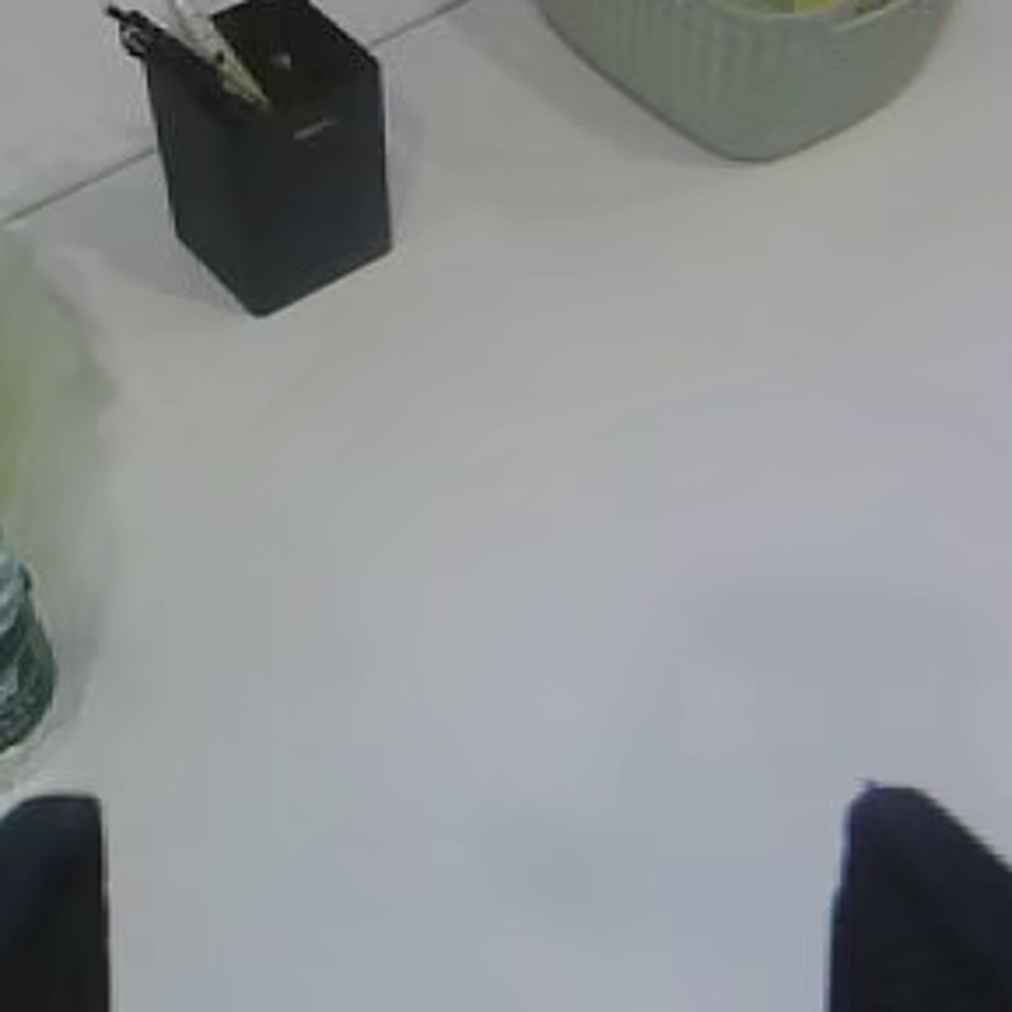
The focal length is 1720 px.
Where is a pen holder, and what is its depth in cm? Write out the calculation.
Pixel: (274, 187)
Opposite edges: (248, 1), (304, 293)
Apparent span = √((304 - 248)² + (293 - 1)²) = 297 px
Actual span ≈ 12.5 cm
Distance = focal length × actual span / apparent span = 1720 × 12.5 / 297 = 72.4 cm
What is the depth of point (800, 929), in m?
0.56
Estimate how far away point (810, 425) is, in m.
0.70
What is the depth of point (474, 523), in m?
0.67
